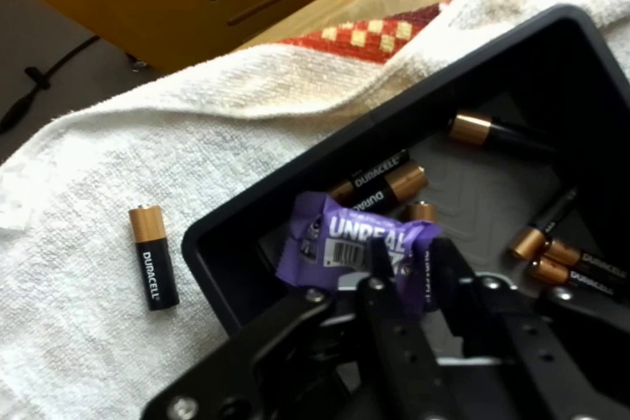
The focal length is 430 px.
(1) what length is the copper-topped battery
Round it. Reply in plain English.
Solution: The maximum extent of the copper-topped battery is roughly 2 inches.
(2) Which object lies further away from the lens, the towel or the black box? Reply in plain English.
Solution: Measured from the camera, the farther of the towel and the black box is the towel.
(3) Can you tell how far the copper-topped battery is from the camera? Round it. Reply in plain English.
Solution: Along the camera's viewing axis, the copper-topped battery is 8 inches out.
